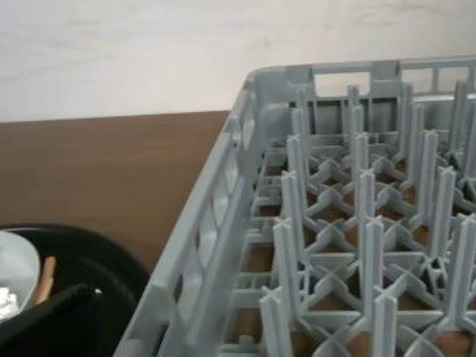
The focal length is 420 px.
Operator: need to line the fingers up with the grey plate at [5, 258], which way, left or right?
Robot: left
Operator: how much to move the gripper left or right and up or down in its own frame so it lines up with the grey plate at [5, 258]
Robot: left: 25.3 cm, then down: 15.8 cm
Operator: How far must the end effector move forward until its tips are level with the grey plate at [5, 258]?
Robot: 21.4 cm
